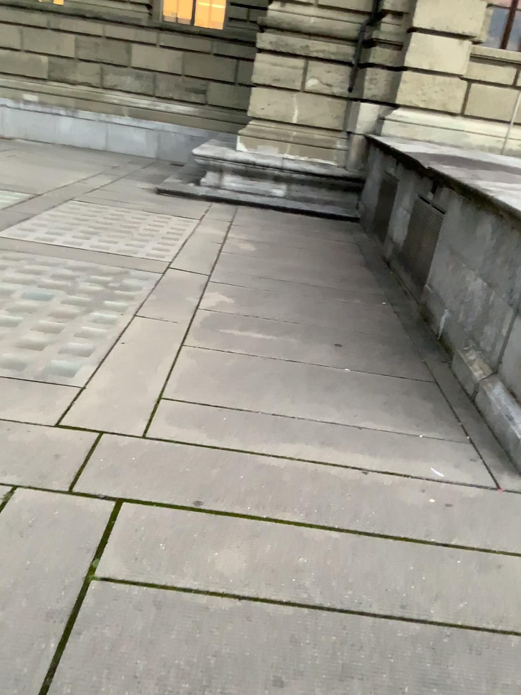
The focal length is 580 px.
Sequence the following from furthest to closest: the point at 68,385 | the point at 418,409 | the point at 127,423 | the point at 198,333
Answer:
the point at 198,333, the point at 418,409, the point at 68,385, the point at 127,423

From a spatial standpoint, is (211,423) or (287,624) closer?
(287,624)

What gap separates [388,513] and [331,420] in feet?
2.48

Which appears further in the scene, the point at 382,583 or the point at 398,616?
the point at 382,583

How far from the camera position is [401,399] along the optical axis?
3.46 m

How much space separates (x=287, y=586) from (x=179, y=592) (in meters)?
0.37

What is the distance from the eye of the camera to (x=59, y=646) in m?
1.63

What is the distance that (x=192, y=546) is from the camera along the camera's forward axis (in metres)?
2.08

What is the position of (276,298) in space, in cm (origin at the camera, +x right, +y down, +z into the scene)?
(15, -35, 489)

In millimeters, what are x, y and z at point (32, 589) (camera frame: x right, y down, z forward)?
(-711, 780, 1801)

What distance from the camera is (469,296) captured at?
4.00 m

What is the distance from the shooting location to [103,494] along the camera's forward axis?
7.43ft

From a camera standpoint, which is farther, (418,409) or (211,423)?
(418,409)

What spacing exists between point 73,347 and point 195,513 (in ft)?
5.30

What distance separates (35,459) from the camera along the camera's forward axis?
241 centimetres

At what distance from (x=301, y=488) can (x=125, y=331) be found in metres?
1.82

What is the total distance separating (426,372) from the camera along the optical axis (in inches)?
154

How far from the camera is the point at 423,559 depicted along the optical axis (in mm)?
2184

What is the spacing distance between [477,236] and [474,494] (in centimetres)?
204

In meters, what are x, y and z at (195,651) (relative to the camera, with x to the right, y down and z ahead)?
(-0.19, 0.91, 1.68)

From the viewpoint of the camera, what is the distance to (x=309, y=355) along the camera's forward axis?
3.86 metres

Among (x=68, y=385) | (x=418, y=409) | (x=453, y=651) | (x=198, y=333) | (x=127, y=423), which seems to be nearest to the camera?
(x=453, y=651)

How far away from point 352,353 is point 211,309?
3.74ft
